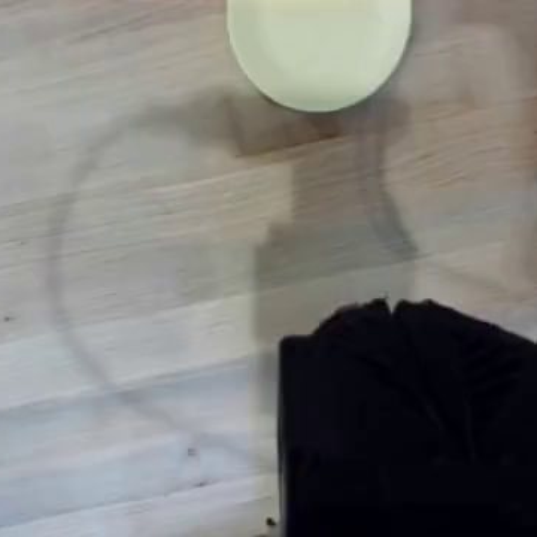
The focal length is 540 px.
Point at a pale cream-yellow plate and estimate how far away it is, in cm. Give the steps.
Position in the image: (319, 44)
Edges: (236, 56), (402, 56)
Span in the image = 402 − 236 = 166 px
Actual span ≈ 10.5 cm
Distance from the camera = focal length × actual span ÷ span in the image = 540 × 10.5 ÷ 166 = 34.2 cm
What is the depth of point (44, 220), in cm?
36.6
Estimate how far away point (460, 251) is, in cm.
37.8
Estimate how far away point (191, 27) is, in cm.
34.6
